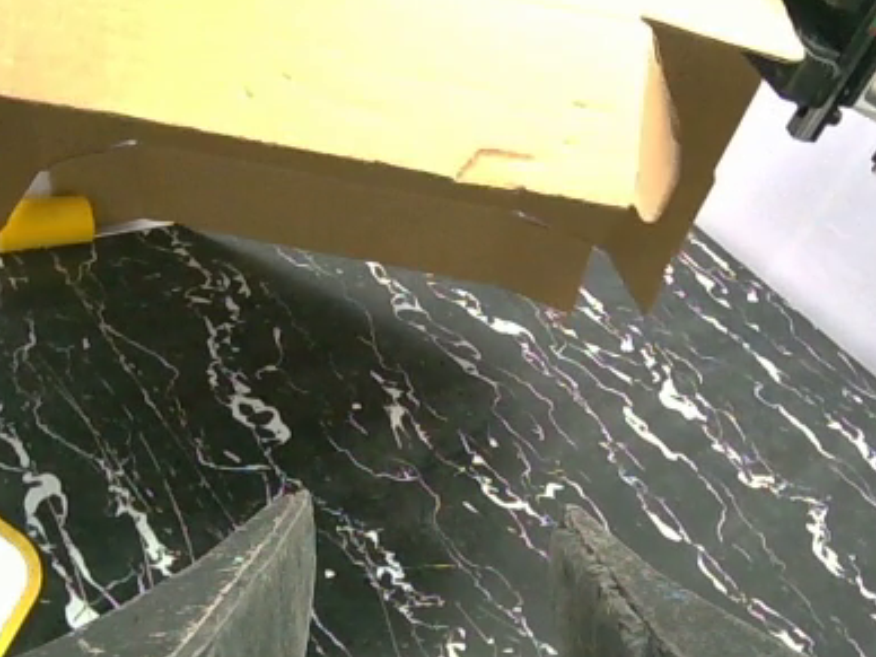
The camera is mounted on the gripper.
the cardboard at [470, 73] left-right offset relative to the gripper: right 0.4 inches
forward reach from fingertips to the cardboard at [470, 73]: 5.3 inches
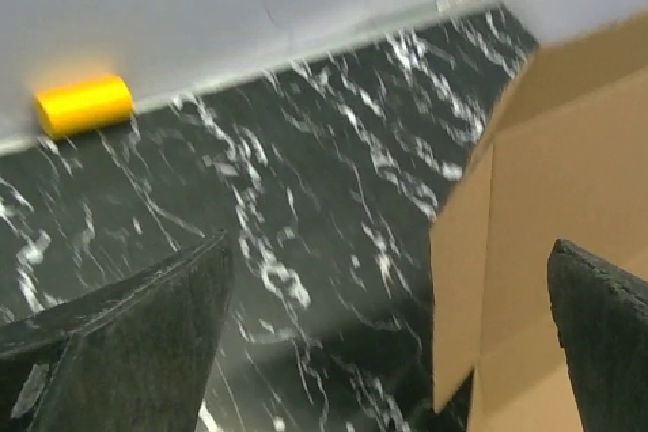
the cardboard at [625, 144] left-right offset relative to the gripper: right 5.5 inches
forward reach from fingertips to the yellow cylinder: 7.8 inches
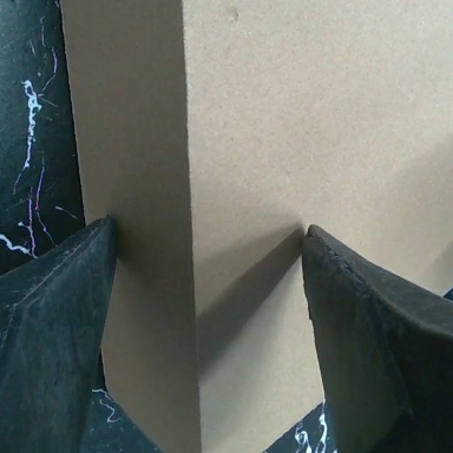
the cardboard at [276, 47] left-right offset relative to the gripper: right 0.7 inches
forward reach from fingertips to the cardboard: 0.8 inches
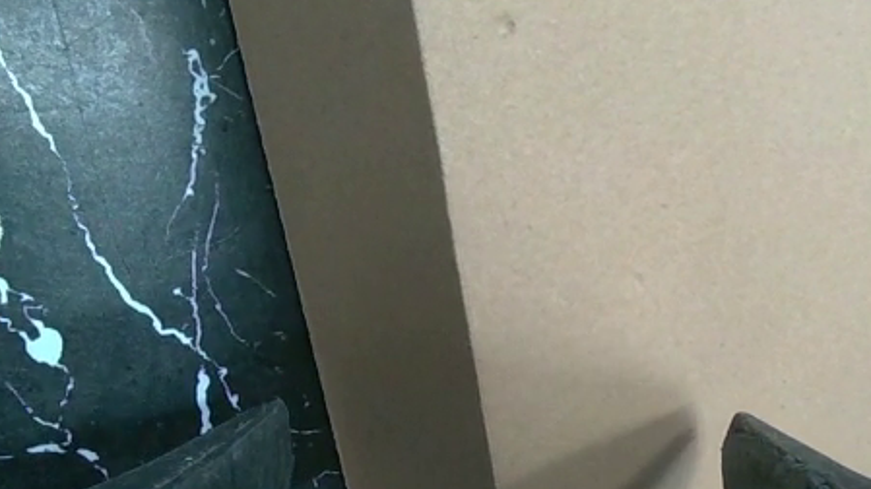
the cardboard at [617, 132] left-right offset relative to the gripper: right 0.8 inches
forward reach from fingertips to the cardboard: 1.1 inches
